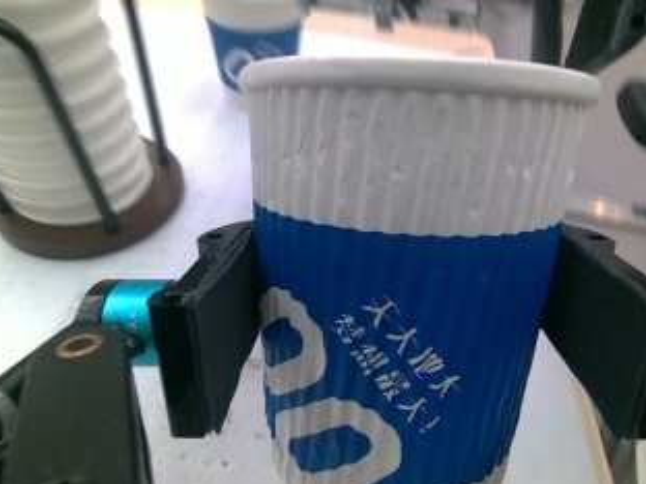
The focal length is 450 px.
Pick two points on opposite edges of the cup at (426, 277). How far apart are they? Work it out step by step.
True size ≈ 5.4 cm
Endpoints: (263, 277), (549, 277)
Size in the image = 549 - 263 = 286 px
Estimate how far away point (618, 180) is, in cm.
136.5
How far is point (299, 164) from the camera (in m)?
0.071
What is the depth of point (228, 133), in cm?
34.5
